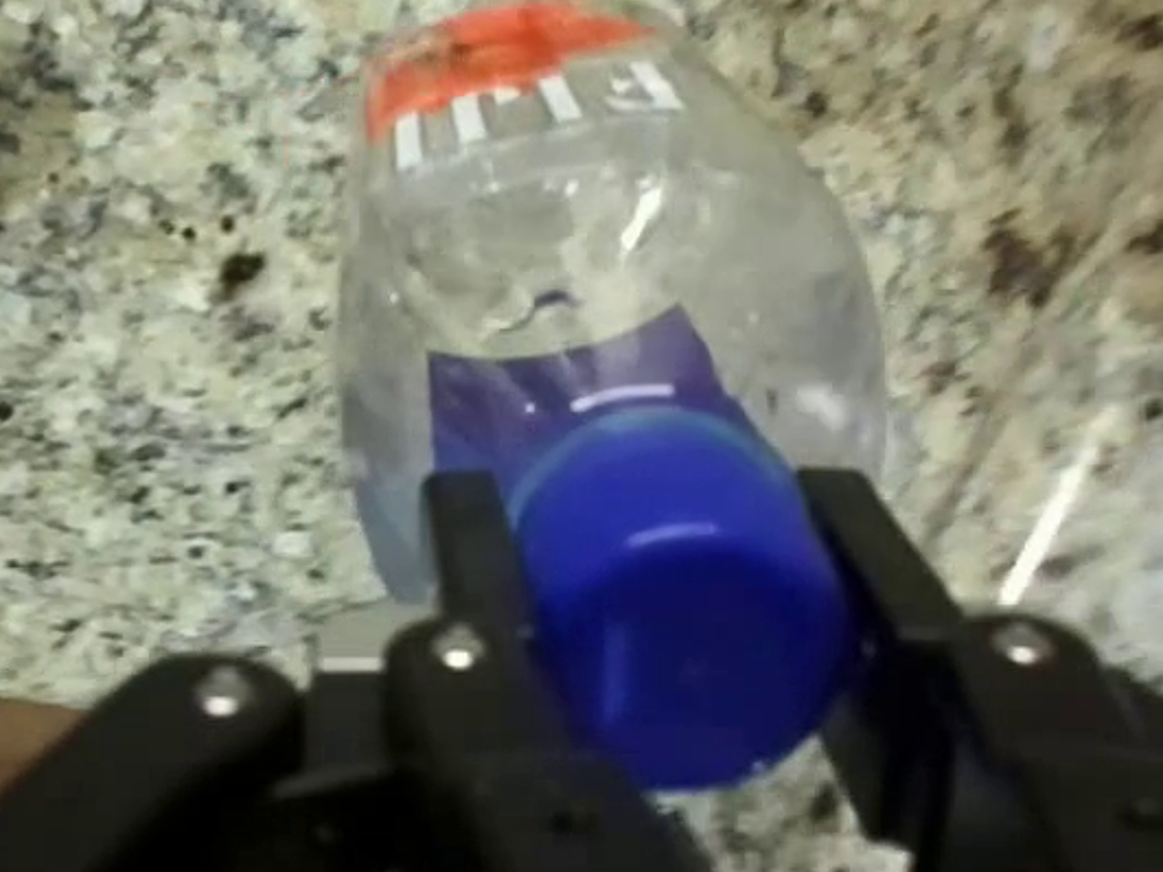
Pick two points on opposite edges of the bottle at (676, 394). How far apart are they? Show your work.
Real size ≈ 6.4 cm
Opposite edges: (342, 394), (883, 394)
Apparent size = 883 - 342 = 541 px
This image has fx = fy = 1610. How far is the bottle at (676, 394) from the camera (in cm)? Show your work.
Depth = focal length * real size / apparent size = 1610 * 6.4 / 541 = 19.0 cm
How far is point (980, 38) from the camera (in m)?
0.393
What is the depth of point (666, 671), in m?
0.142
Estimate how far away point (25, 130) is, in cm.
36.7
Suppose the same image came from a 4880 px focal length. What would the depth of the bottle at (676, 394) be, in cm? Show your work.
Depth = focal length * real size / apparent size = 4880 * 6.4 / 541 = 57.7 cm
